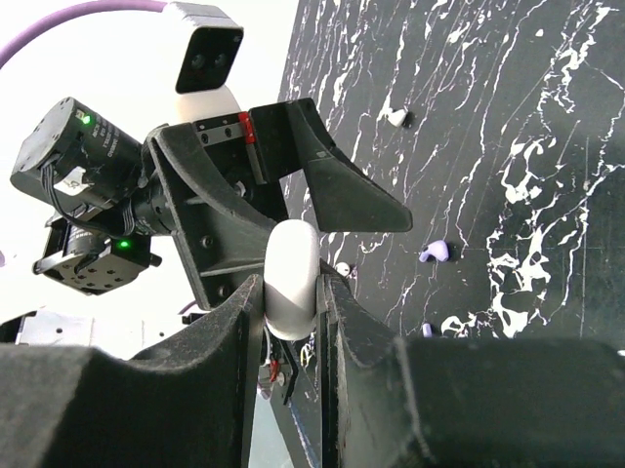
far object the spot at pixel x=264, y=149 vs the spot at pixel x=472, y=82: spot at pixel x=472, y=82
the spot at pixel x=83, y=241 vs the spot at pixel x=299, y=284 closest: spot at pixel x=299, y=284
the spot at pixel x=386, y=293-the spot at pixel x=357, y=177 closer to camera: spot at pixel x=357, y=177
